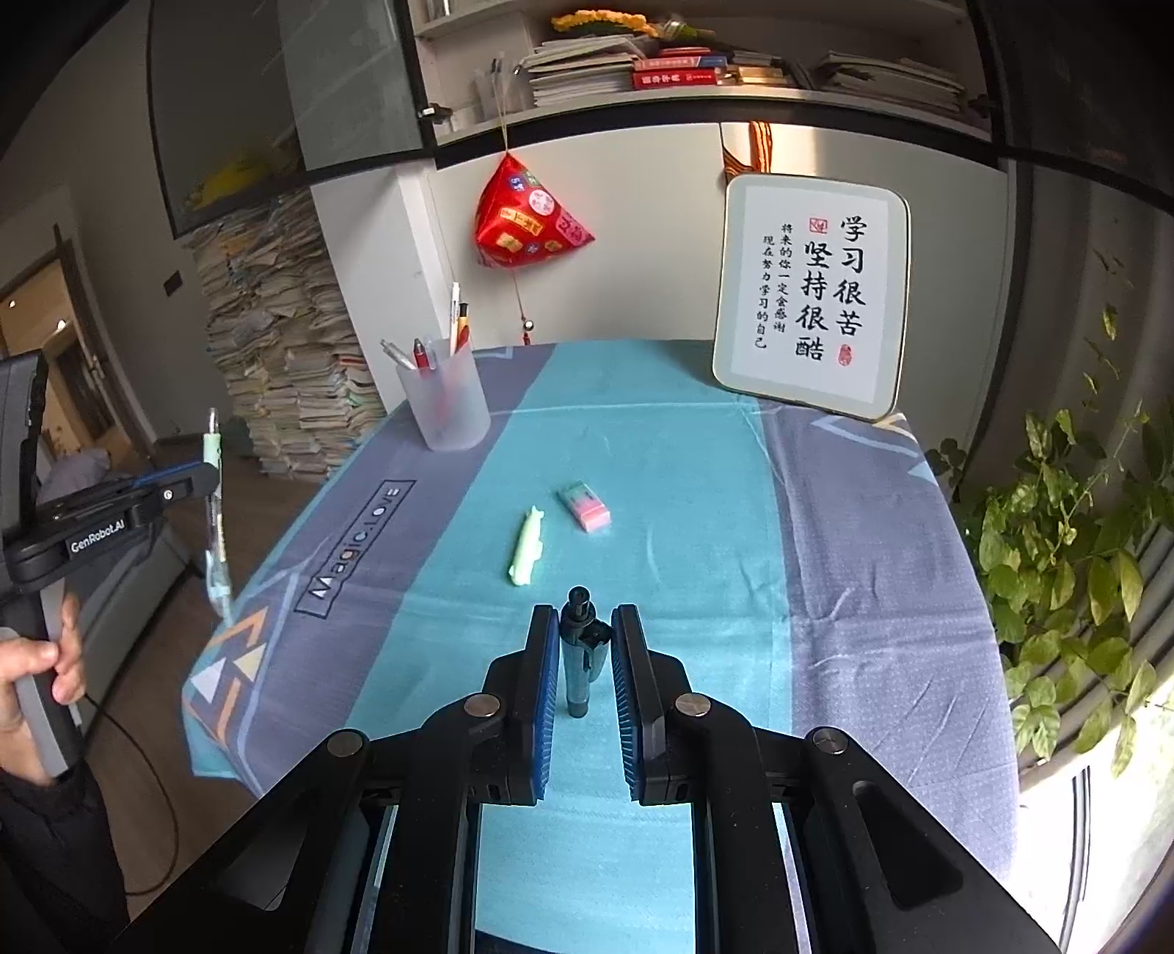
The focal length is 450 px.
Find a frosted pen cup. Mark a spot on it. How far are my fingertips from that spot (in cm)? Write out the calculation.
Where the fingertips would meet: pixel (586, 626), depth ≈ 12.9 cm
Frosted pen cup: pixel (445, 404), depth ≈ 40.2 cm
Forward = object depth - fingertip depth = 40.2 - 12.9 = 27.3 cm
Right of the fingertips ≈ -13.0 cm
Down from the fingertips ≈ -12.7 cm
Distance = √(forward² + right² + down²) = √(27.3² + (-13.0)² + (-12.7)²) = 32.8 cm
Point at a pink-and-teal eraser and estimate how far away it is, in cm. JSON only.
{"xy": [585, 507], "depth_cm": 32.7}
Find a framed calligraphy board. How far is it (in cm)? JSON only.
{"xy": [811, 294], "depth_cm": 36.2}
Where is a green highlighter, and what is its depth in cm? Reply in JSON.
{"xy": [527, 547], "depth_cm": 30.4}
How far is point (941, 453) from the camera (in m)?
0.533
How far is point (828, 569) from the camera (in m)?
0.259
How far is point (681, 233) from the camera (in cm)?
62.8
